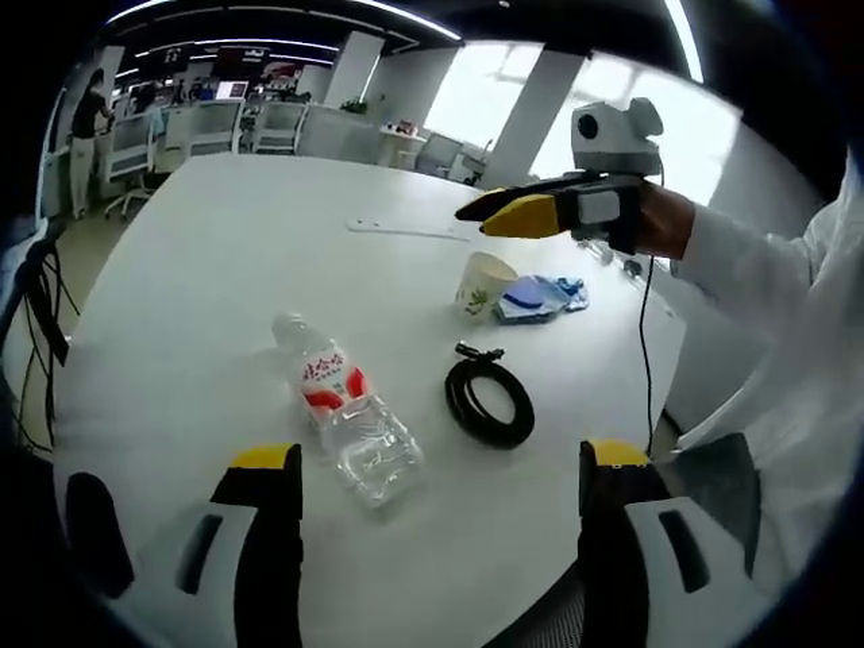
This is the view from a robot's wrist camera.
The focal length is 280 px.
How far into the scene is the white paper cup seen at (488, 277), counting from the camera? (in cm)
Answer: Approximately 34.8 cm
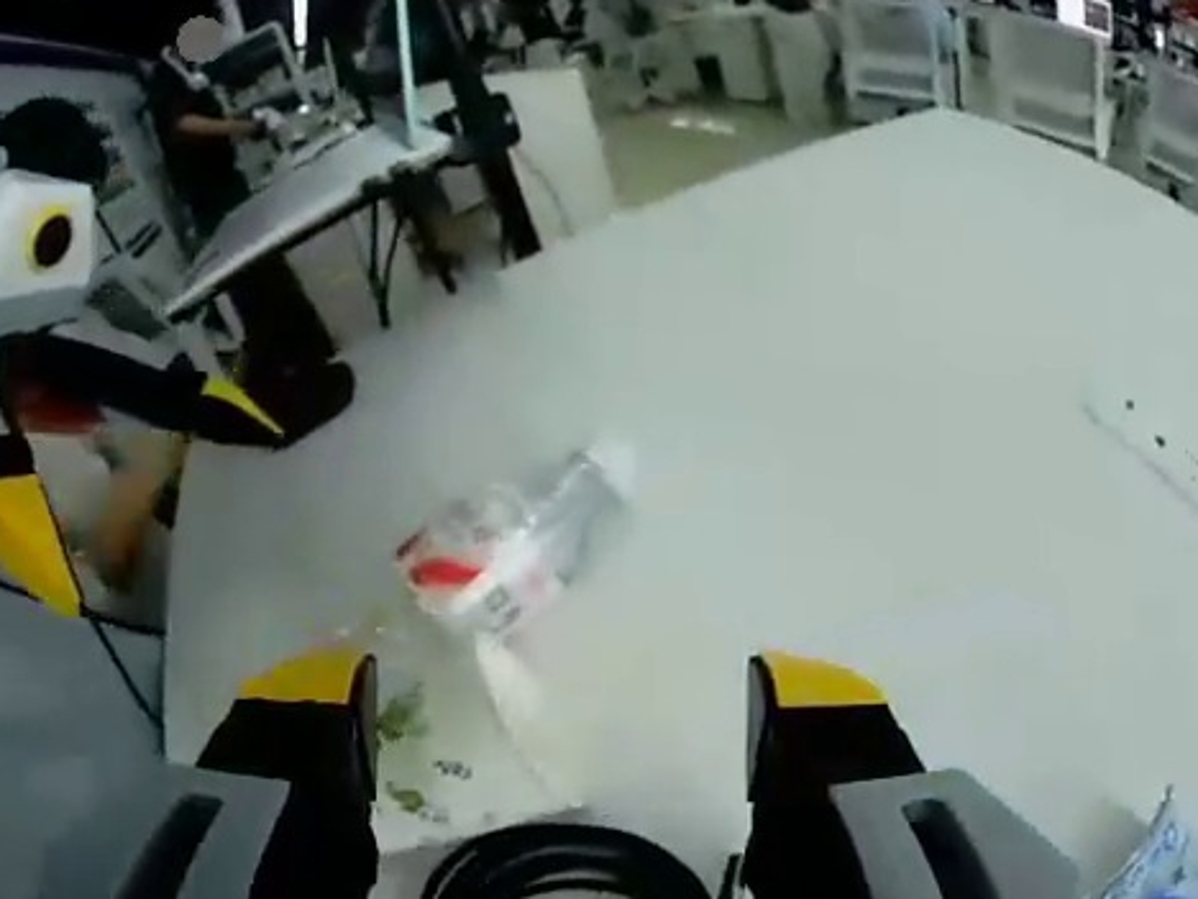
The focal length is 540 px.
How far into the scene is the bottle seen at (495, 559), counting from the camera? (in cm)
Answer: Approximately 20.6 cm
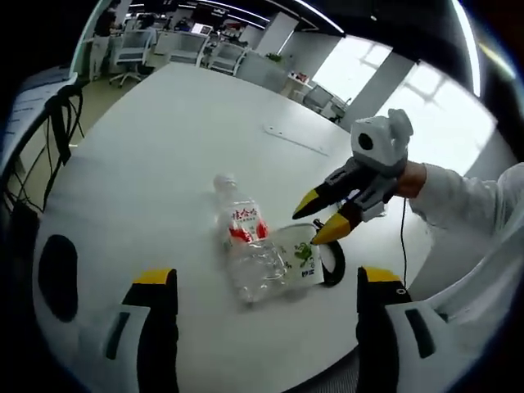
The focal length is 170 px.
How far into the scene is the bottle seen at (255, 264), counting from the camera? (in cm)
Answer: Approximately 18.0 cm
